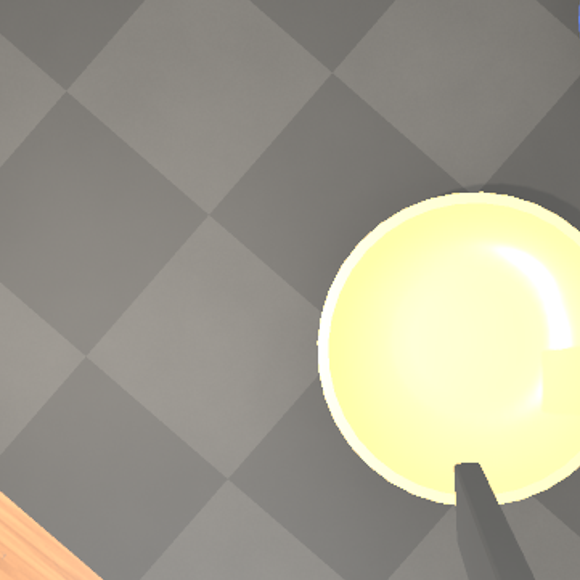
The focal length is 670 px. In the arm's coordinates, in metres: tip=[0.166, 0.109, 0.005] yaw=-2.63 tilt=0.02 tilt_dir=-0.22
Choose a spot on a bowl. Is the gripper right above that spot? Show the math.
Bowl: pixel (474, 346)
Going straight down, the gripper lands at: (479, 404)
Offset right in the picture ~ -0.001 m
Offset up in the picture ~ 0.017 m
Picture right, in the arm's axes = (cos(yaw), sin(yaw)) = (cos(-2.63), sin(-2.63)) = (-0.872, -0.490)
Picture up, in the arm's axes = (-sin(yaw), cos(yaw)) = (0.490, -0.872)
Move = offset right * picture right + offset up * picture up = -0.001 * (-0.872, -0.490) + 0.017 * (0.490, -0.872) = (0.009, -0.014) m
Target = tip + move = (0.166, 0.109) + (0.009, -0.014) = (0.175, 0.095) m
Length of the move = sqrt(0.009**2 + (-0.014)**2) = 0.017 m
Lined up (within 0.02 m)? 0.017 < 0.02, so yes
